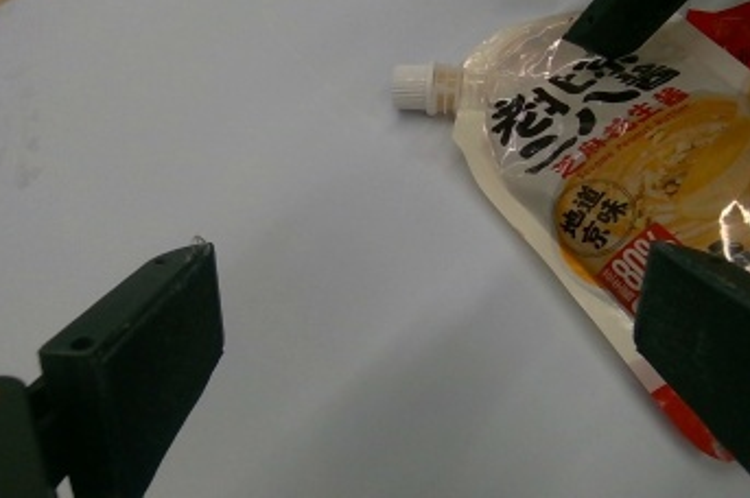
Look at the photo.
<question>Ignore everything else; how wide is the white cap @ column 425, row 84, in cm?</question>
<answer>1.7 centimeters</answer>
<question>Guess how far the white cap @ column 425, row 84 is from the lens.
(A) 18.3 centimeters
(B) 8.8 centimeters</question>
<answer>(A) 18.3 centimeters</answer>
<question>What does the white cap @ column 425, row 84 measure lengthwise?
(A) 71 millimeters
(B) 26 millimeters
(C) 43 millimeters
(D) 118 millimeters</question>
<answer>(B) 26 millimeters</answer>
